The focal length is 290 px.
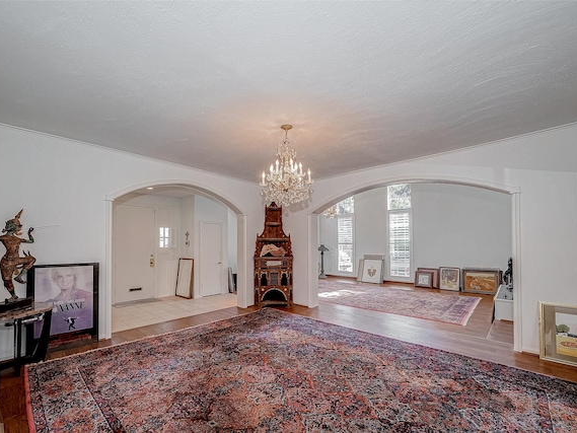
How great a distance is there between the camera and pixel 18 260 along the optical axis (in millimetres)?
3166

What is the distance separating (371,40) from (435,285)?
27.2 ft

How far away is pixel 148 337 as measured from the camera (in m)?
4.28

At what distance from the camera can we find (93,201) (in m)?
4.08

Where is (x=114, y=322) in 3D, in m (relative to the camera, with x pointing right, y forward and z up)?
(-3.12, 5.06, -1.90)

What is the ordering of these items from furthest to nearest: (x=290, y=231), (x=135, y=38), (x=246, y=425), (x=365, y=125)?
(x=290, y=231), (x=365, y=125), (x=246, y=425), (x=135, y=38)

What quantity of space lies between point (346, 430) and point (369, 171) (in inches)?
165

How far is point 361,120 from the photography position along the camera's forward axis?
3232 millimetres

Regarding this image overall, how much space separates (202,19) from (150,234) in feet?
21.8

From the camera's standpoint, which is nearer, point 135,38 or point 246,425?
point 135,38

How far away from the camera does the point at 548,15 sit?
5.80 ft

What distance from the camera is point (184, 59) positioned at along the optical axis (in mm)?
2099

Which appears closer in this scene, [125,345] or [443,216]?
[125,345]

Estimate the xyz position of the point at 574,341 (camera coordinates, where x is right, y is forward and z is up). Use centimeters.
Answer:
(334, 348, -146)

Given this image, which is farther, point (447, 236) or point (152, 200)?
point (447, 236)

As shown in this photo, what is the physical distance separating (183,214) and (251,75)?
632 centimetres

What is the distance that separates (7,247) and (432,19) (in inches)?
177

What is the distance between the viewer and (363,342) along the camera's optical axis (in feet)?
13.5

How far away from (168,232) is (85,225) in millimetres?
3828

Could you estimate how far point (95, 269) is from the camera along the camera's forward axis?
4003 millimetres

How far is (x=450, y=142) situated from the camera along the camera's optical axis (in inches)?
160

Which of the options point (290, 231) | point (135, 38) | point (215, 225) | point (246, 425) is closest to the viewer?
point (135, 38)

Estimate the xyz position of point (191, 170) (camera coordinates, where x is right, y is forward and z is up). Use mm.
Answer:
(-1817, 5317, 847)
